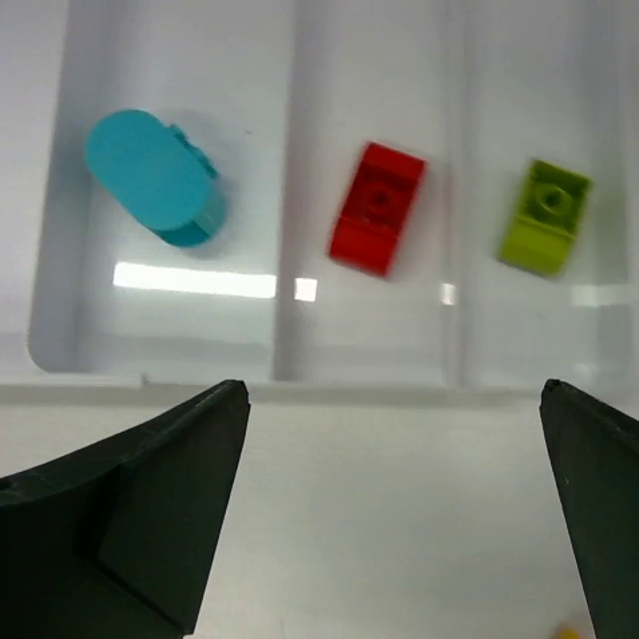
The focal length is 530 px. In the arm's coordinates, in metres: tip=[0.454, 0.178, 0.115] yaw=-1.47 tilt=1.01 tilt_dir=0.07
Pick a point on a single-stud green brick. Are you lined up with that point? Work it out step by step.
Single-stud green brick: at (548, 213)
Going straight down, the gripper lands at: (384, 395)
Error right in the picture ≈ 0.078 m
Error up in the picture ≈ 0.085 m
Picture right, in the arm's axes = (cos(yaw), sin(yaw)) = (cos(-1.47), sin(-1.47)) = (0.101, -0.995)
Picture up, in the arm's axes = (-sin(yaw), cos(yaw)) = (0.995, 0.101)
Move = error right × picture right + error up × picture up = 0.078 × (0.101, -0.995) + 0.085 × (0.995, 0.101) = (0.092, -0.069) m
New position = tip + move = (0.454, 0.178) + (0.092, -0.069) = (0.546, 0.109) m
Distance to move = √(0.092² + (-0.069)²) = 0.115 m
Lined up (within 0.02 m)? 0.115 ≥ 0.02, so no
